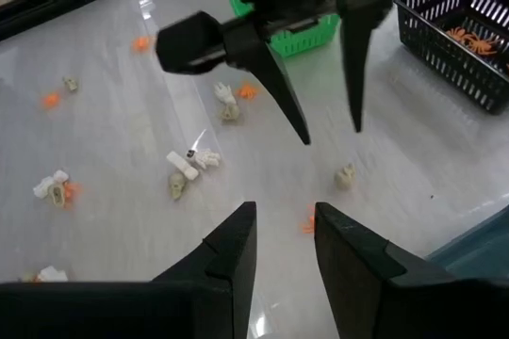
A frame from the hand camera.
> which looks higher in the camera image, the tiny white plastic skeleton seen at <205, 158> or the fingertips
The tiny white plastic skeleton seen at <205, 158>.
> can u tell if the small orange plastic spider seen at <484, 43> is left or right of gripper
right
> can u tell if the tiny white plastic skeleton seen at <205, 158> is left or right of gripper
left
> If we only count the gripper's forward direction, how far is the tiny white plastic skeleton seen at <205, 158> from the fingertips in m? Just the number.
0.186
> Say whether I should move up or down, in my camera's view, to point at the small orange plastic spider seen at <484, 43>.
up
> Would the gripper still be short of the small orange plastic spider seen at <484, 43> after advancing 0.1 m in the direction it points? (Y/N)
Y.
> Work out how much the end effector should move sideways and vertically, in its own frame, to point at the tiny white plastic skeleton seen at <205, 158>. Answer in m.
left 0.067, down 0.040
